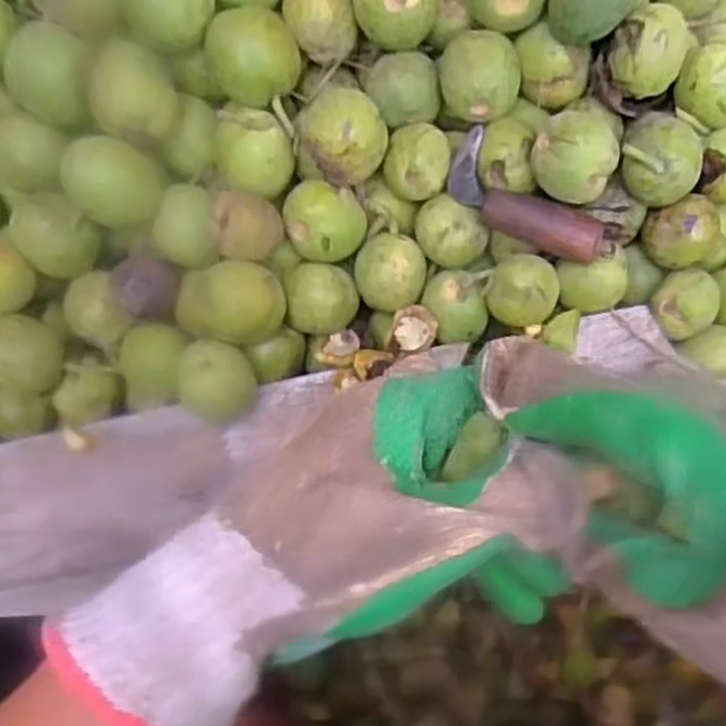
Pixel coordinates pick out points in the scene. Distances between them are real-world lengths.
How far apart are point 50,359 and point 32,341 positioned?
1.4 cm

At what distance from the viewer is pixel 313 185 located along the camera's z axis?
1.625ft

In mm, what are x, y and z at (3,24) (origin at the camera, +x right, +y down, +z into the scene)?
(-180, -167, 506)

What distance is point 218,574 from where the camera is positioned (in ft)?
0.76

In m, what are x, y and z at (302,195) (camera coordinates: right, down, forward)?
(-0.029, -0.089, 0.496)

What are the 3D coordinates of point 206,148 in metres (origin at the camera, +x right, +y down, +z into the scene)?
(-0.085, -0.118, 0.530)

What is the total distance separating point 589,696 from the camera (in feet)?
1.98

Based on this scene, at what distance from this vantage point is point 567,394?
0.755ft

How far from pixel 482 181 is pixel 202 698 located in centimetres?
34.6

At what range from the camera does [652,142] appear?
1.482 ft

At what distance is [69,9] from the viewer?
0.50 metres

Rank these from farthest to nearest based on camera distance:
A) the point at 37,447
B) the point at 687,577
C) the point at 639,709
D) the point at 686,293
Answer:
the point at 639,709 → the point at 37,447 → the point at 686,293 → the point at 687,577

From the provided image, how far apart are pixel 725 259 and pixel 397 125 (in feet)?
0.71

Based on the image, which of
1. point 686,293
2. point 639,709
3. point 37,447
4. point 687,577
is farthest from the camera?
point 639,709

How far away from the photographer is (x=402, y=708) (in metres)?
0.61

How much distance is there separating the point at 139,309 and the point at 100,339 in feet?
0.16

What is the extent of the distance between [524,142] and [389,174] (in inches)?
3.11

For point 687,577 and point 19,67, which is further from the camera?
point 19,67

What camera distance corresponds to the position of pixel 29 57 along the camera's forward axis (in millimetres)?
502

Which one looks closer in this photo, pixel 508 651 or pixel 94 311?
pixel 94 311

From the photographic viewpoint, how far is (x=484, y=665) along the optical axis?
61.0cm

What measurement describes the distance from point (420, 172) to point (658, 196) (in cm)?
13.6
